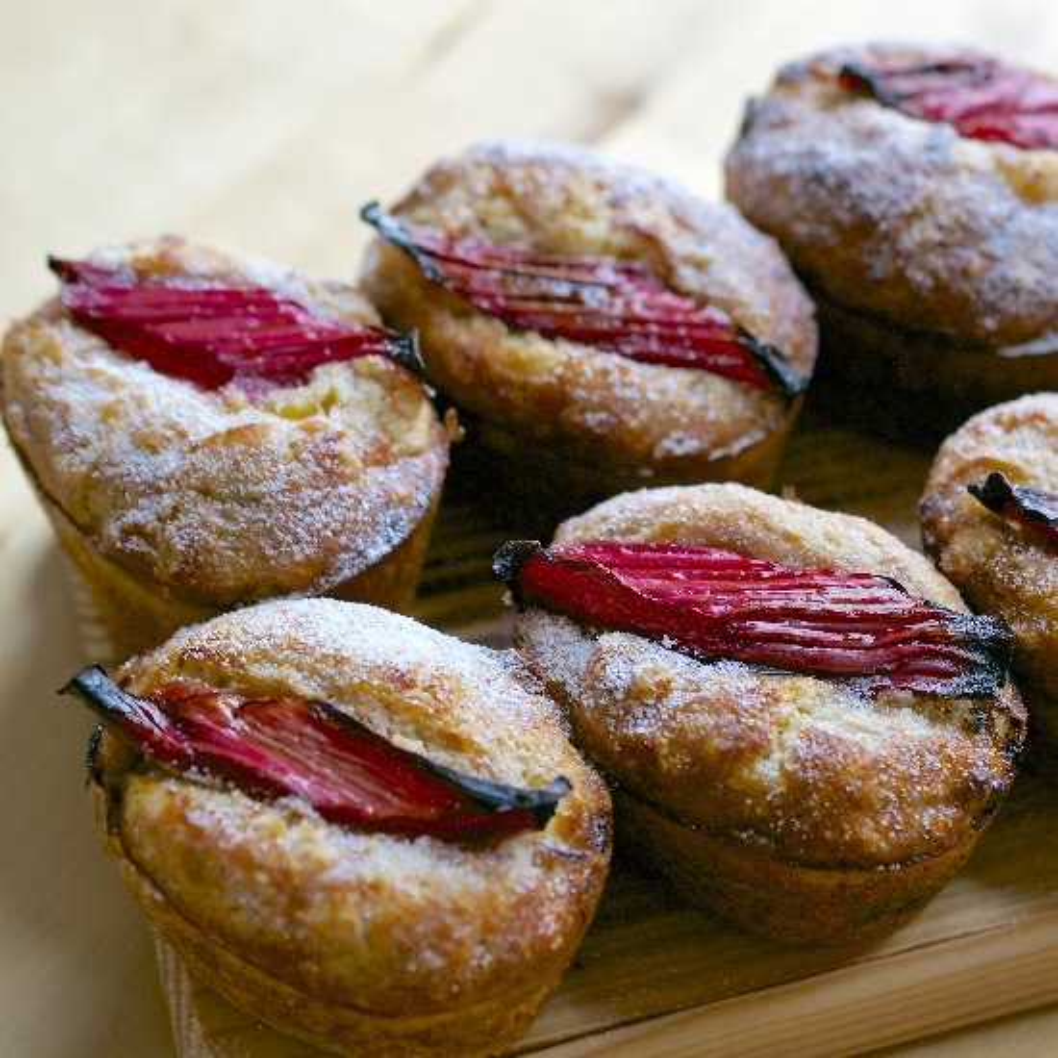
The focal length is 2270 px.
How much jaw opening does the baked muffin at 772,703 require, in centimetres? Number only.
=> 7.3
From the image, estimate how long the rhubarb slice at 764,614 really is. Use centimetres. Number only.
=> 7.4
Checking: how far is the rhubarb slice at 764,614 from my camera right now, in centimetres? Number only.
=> 32.2
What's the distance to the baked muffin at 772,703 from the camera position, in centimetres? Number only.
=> 31.5
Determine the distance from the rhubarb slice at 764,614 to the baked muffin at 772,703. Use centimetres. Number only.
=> 1.4
